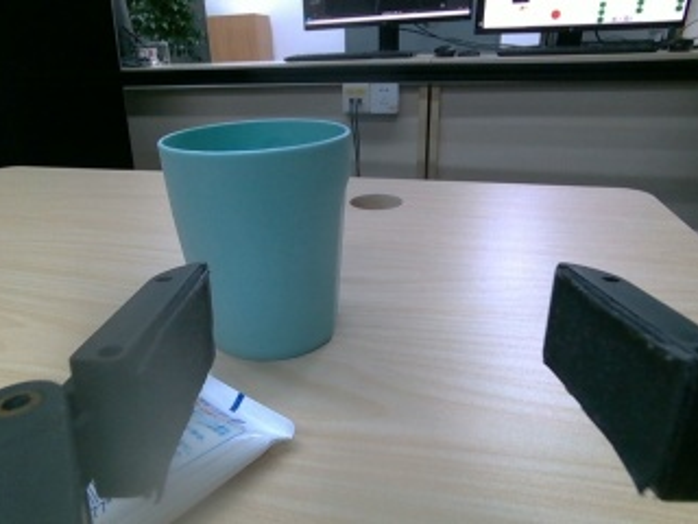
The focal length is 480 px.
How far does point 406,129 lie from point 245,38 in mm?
1023

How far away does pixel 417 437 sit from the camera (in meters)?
0.180

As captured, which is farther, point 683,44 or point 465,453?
point 683,44

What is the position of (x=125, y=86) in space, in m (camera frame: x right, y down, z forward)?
(-0.728, -0.573, 1.519)

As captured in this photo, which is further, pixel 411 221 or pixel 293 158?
pixel 411 221

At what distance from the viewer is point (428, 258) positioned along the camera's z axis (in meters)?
0.329

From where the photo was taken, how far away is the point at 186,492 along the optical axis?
0.144 metres

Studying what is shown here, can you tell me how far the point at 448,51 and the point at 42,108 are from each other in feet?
3.854

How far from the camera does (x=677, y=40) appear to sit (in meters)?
1.247

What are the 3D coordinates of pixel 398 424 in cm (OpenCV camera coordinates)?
(1.9, 6.4, 18.6)

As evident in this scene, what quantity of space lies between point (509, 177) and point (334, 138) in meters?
1.285

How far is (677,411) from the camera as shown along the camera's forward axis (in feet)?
0.220

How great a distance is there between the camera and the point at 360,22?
1.629 meters

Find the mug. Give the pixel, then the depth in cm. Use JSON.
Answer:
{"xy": [262, 232], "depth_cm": 19.1}

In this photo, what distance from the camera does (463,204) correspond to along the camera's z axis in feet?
1.430

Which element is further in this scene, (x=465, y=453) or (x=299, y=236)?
(x=299, y=236)

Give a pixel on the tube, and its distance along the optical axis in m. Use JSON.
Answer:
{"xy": [206, 444], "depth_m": 0.156}

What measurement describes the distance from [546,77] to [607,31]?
497 mm

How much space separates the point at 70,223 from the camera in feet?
1.376
